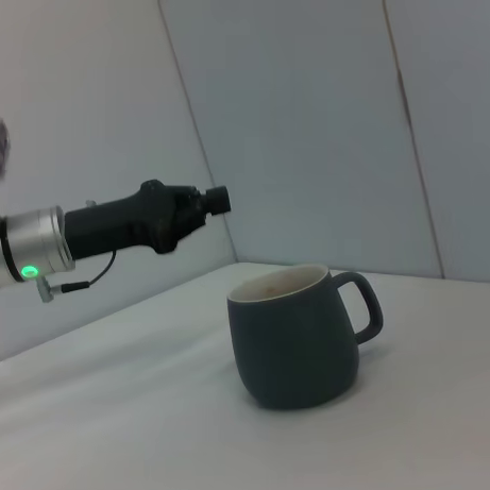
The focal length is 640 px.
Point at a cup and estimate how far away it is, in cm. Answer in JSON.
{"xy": [296, 335], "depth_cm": 45.9}
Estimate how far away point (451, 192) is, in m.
0.601
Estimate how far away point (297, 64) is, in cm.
71.4
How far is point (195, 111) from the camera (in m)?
0.928
